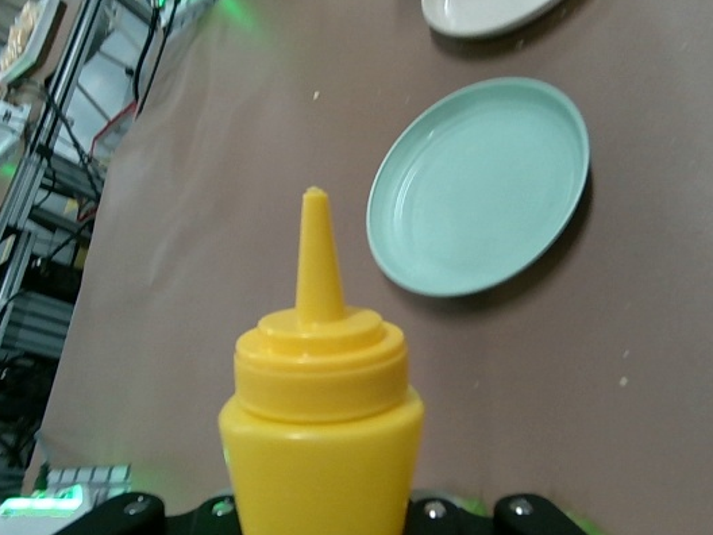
- Along the viewing direction, how far away is pixel x=481, y=169? Report lengths in centimeters. Use a full sentence.
- From the lens, pixel x=481, y=169 is about 45.0 centimeters away.
- Along the viewing direction, how far away is pixel x=166, y=15? Report lengths in centimeters. Use a full sentence.
- From the lens, pixel x=166, y=15 is about 106.3 centimeters away.
- Along the viewing direction, how far away is pixel x=365, y=415? Report lengths in centimeters. Use a full sentence.
- From the lens, pixel x=365, y=415 is about 9.6 centimeters away.
- Along the viewing direction, how far away is pixel x=706, y=504? Report lengths in centimeters. Use a full sentence.
- From the lens, pixel x=706, y=504 is about 27.2 centimeters away.
- Along the viewing direction, how far away is pixel x=324, y=73? Report lengths in centimeters. Use a full sentence.
- From the lens, pixel x=324, y=73 is about 67.5 centimeters away.
- Along the viewing direction, how far away is pixel x=539, y=231? Report lengths in centimeters. Use a full sentence.
- From the lens, pixel x=539, y=231 is about 39.1 centimeters away.
- Length of the straight line joining pixel x=166, y=15 and pixel x=539, y=231? Report lengths in centimeters. Use a full sentence.
- A string stretched from pixel x=166, y=15 to pixel x=539, y=231 would measure 97.3 centimeters.
